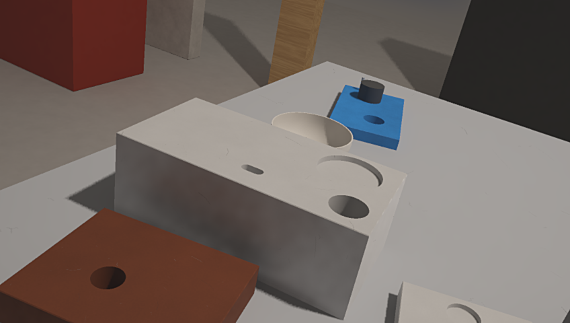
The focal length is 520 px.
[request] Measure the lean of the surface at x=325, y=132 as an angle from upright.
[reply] 16 deg
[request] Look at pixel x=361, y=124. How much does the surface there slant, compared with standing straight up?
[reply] 90 deg
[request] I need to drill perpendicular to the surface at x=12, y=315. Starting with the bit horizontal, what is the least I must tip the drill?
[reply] 0 deg
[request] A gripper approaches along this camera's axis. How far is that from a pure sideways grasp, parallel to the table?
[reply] 27 deg
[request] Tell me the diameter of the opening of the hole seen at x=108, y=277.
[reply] 20 mm
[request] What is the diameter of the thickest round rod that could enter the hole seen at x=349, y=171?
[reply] 50 mm
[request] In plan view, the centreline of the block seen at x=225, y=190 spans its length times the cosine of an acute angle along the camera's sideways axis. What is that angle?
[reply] 26 deg
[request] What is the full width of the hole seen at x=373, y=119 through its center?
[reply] 27 mm
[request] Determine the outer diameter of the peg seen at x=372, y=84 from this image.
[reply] 32 mm
